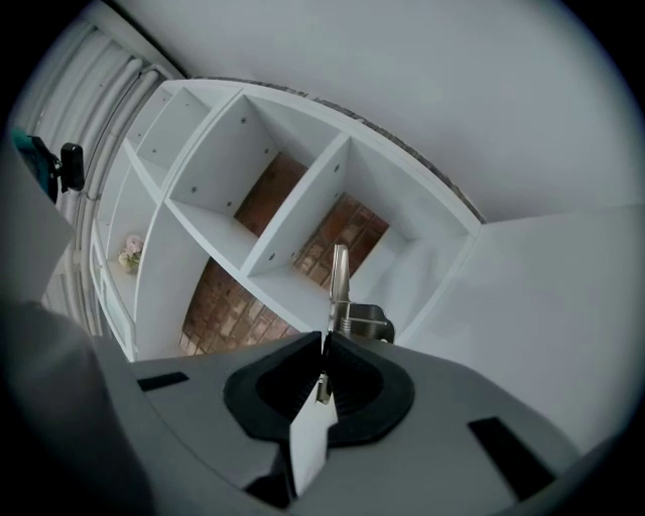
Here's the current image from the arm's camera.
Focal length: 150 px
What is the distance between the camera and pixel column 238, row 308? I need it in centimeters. 54.8
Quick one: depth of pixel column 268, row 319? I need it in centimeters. 53.8
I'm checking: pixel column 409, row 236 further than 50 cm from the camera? No
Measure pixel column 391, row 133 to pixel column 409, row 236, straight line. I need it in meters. 0.425
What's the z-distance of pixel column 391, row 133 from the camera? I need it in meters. 0.456
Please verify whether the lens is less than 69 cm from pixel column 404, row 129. Yes
